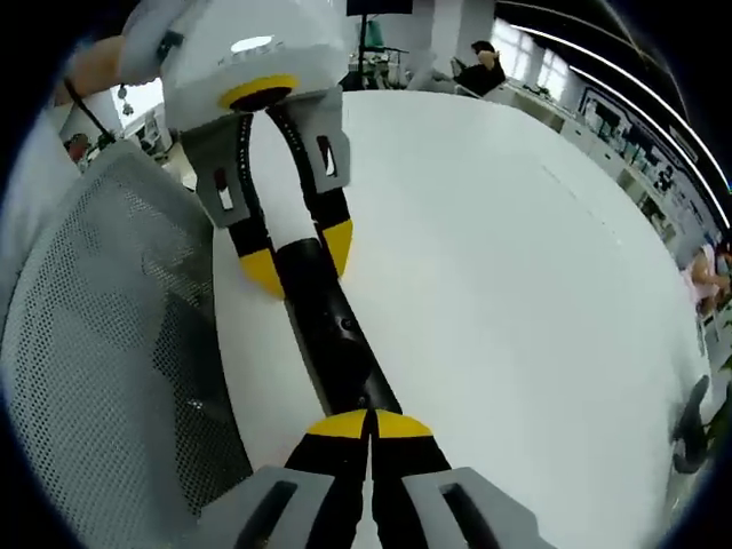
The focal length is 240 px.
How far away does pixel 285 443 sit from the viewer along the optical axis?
0.415 feet

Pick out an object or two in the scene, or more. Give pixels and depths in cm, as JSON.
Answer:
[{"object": "remote control", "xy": [335, 332], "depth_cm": 15.7}, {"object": "white table", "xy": [503, 263], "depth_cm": 20.5}]

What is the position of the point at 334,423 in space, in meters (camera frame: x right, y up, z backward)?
(-0.014, -0.056, -0.089)

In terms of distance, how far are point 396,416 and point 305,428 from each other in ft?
0.234

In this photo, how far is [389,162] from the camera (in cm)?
28.9

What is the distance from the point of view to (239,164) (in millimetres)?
112

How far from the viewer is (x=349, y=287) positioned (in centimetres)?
18.8

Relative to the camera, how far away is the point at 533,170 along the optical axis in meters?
0.324

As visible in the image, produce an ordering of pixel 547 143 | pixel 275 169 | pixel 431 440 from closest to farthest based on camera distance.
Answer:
1. pixel 431 440
2. pixel 275 169
3. pixel 547 143

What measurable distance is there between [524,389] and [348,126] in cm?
46.0

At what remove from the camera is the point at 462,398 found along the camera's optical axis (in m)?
0.144

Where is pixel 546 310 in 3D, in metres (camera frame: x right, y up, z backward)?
(0.167, -0.019, -0.180)

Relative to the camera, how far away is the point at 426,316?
0.579 feet

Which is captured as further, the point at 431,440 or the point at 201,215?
the point at 201,215

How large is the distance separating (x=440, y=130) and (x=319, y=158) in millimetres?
373

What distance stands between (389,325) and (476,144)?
39.0 centimetres

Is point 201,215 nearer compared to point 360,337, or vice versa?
point 360,337

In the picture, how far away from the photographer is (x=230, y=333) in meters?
0.165
